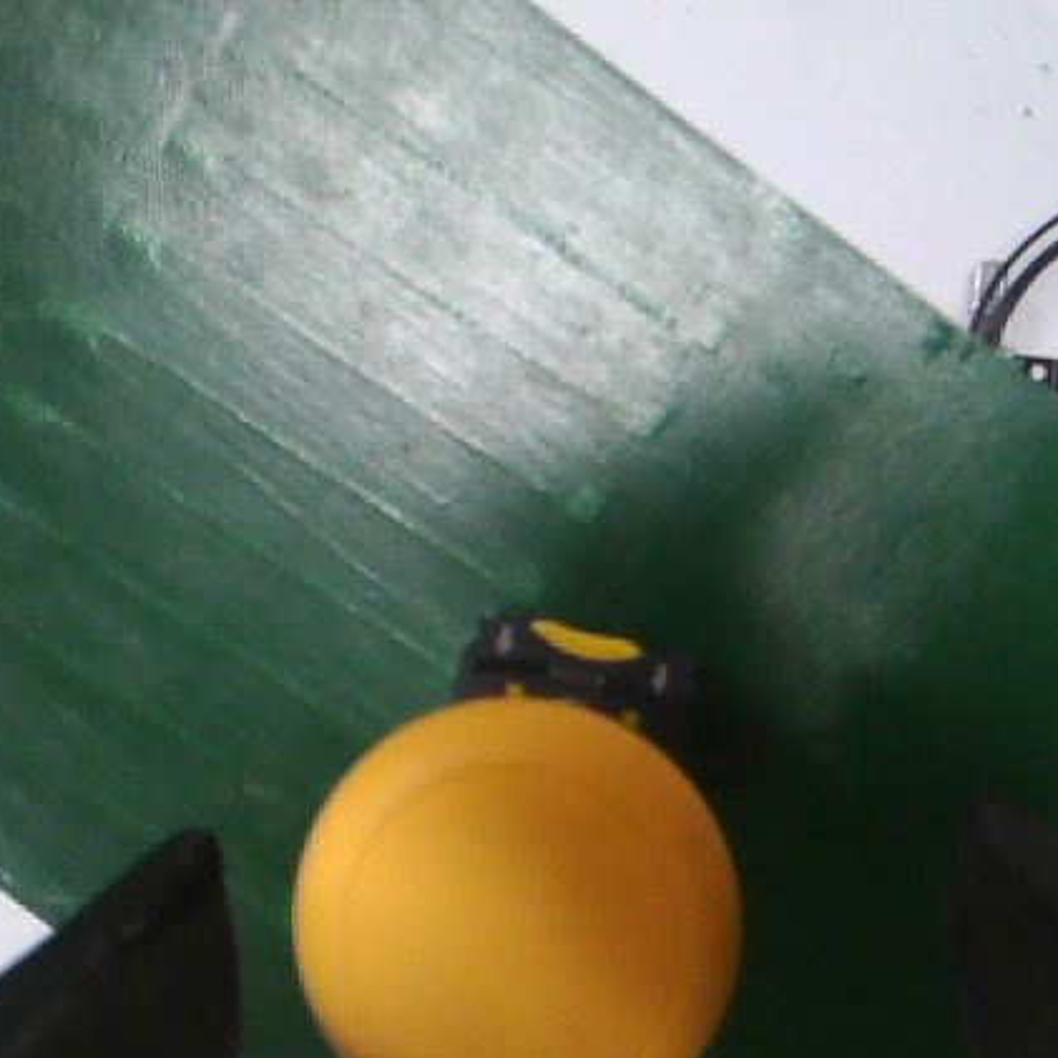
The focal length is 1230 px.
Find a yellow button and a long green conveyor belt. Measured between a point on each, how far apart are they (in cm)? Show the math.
Yellow button: at (521, 910), depth ~ 10.6 cm
Long green conveyor belt: at (242, 345), depth ~ 17.8 cm
Gap across the image ~ 7.5 cm
Depth gap = 17.8 - 10.6 = 7.2 cm
Total distance = sqrt(gap across the image**2 + depth gap**2) = sqrt(7.5**2 + 7.2**2) = 10.4 cm
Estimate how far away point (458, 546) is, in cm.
17.8
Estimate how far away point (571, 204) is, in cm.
17.4
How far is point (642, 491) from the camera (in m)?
0.176
